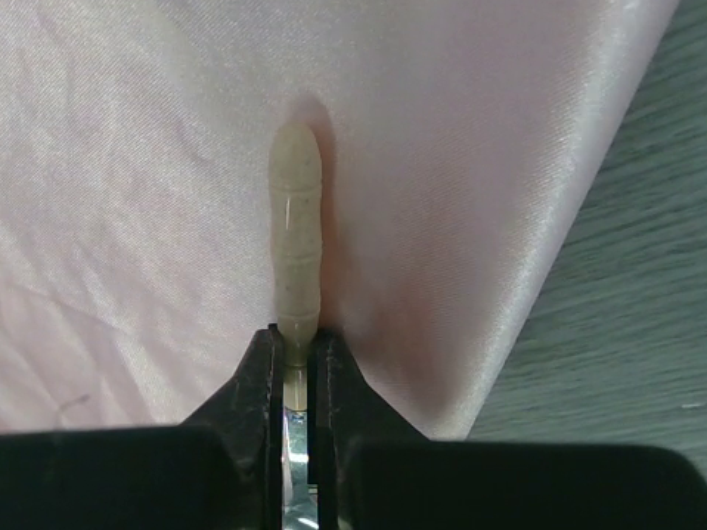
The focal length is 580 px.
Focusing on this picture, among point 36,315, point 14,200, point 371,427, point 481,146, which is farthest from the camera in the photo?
point 36,315

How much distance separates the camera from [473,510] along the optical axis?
32 millimetres

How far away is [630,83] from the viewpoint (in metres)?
0.100

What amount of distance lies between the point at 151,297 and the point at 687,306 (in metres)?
0.129

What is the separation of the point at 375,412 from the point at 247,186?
6.3 centimetres

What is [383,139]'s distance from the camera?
116mm

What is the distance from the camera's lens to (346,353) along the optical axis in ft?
0.418

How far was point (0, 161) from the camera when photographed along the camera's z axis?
15.0cm

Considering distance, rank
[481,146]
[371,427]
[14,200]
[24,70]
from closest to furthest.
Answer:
[371,427], [481,146], [24,70], [14,200]

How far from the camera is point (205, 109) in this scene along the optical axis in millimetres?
125

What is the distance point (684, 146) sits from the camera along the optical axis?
10.4cm

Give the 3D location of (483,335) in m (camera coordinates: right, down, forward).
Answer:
(0.029, 0.016, 0.131)

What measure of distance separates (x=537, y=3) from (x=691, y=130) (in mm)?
34

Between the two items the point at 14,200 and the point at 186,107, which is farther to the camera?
the point at 14,200

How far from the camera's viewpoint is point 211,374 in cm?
16.5

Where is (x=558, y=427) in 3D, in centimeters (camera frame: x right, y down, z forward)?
(4.9, 3.9, 14.0)

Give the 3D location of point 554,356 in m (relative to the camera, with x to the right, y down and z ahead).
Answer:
(0.045, 0.020, 0.131)

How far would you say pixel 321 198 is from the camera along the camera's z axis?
0.410 feet

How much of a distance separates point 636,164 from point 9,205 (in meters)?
0.156

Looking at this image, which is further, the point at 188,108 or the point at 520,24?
the point at 188,108

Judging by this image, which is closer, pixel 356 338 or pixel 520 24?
pixel 520 24
